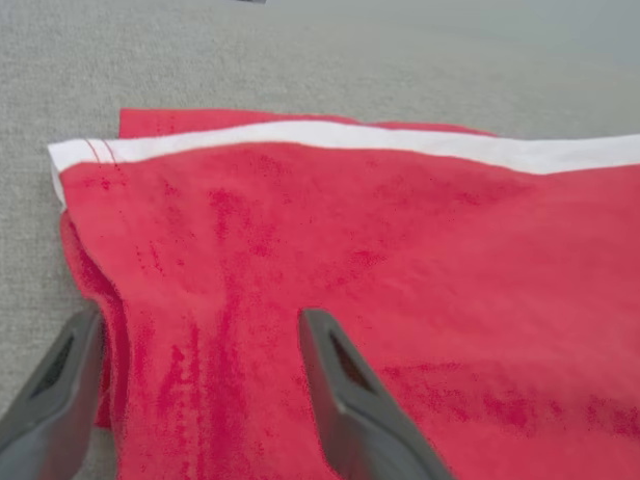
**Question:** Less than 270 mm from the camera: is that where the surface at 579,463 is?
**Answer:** yes

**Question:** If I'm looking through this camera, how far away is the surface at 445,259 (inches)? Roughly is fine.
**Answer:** 7

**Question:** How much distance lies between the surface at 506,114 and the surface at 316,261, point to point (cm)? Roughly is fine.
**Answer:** 20

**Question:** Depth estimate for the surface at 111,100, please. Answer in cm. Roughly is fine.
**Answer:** 20

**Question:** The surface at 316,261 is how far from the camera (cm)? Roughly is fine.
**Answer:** 16

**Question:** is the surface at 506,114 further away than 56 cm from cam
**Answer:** no

